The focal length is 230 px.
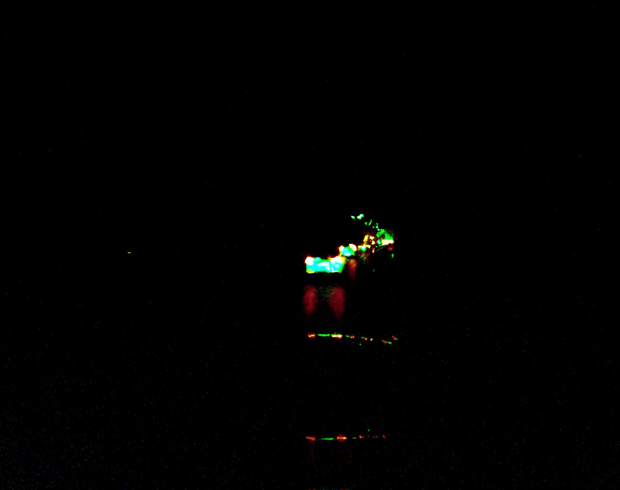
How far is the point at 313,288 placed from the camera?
8.19 meters

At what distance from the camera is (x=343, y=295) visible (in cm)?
705

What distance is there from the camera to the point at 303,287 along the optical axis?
27.5 feet

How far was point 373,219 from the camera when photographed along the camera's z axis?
195 feet

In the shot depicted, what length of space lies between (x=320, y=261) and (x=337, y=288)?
2054 mm

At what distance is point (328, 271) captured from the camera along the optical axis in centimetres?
975

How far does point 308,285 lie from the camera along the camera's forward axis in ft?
31.0

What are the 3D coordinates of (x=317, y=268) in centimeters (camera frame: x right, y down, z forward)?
(13, 104, 988)

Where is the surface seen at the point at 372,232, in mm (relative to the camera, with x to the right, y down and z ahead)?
(14935, -2750, 59537)

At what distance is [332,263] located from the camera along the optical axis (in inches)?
387

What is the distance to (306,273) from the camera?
9895mm

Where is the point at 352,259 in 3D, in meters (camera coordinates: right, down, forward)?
(4.06, 1.67, 24.85)

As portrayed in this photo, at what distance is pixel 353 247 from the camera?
25165mm

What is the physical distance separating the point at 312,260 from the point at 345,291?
8.72ft
